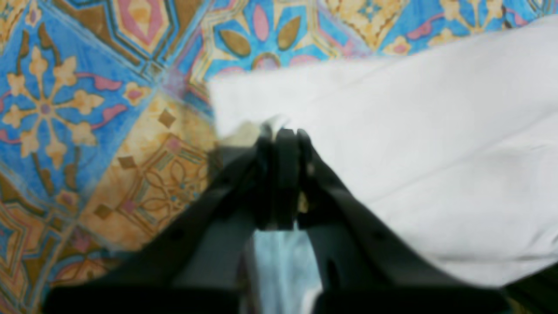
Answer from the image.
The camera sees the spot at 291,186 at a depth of 3.6 in.
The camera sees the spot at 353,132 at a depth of 5.3 in.
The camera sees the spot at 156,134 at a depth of 5.4 in.
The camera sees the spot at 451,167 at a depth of 5.7 in.
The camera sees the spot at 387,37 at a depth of 5.4 in.
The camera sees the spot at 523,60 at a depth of 5.4 in.
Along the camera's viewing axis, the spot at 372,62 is 5.3 in out.
